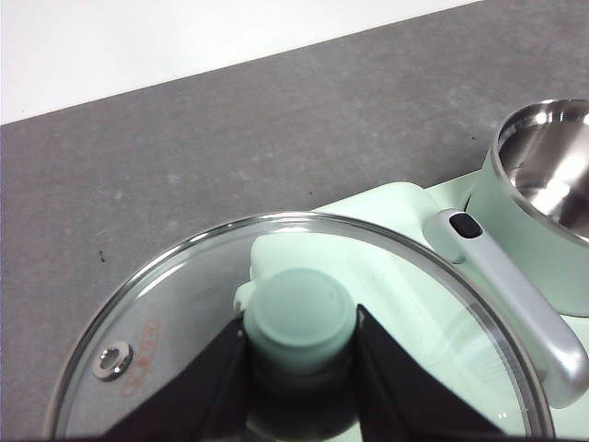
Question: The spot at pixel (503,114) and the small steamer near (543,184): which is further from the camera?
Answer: The spot at pixel (503,114)

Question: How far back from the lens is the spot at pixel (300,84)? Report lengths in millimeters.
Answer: 619 mm

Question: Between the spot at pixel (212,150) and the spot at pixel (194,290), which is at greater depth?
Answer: The spot at pixel (212,150)

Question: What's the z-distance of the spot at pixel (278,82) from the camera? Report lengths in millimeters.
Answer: 623 mm

